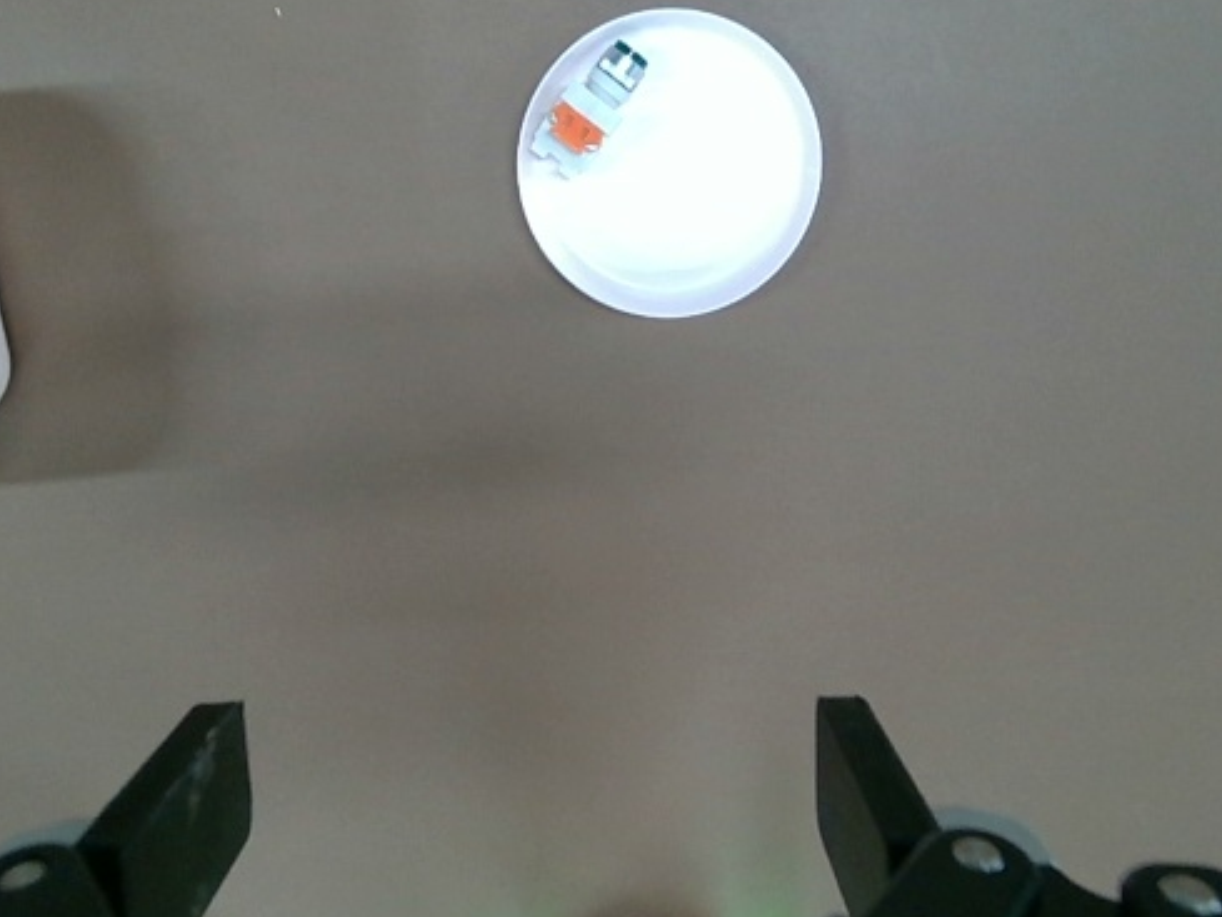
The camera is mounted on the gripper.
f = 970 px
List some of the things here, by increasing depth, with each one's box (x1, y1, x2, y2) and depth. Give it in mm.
orange and white connector: [530, 40, 647, 177]; 573 mm
white round plate: [517, 10, 822, 317]; 604 mm

